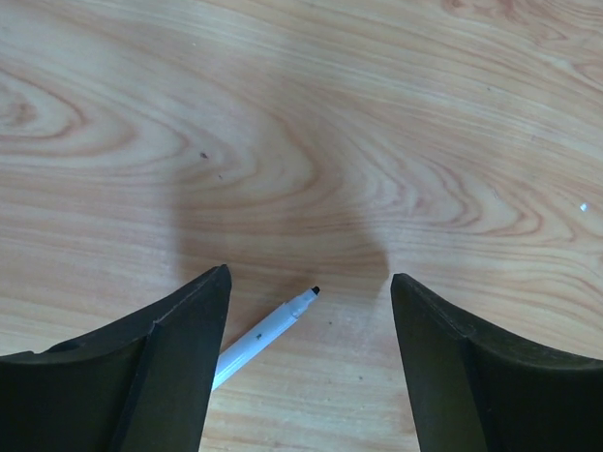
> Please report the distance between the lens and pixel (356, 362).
168 millimeters or so.
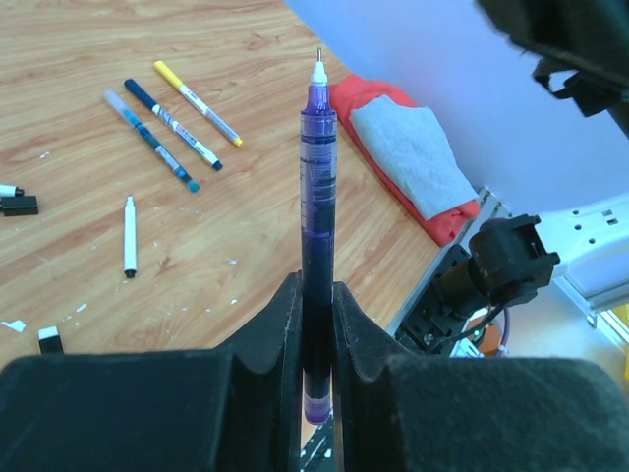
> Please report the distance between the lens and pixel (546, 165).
654 millimeters or so.
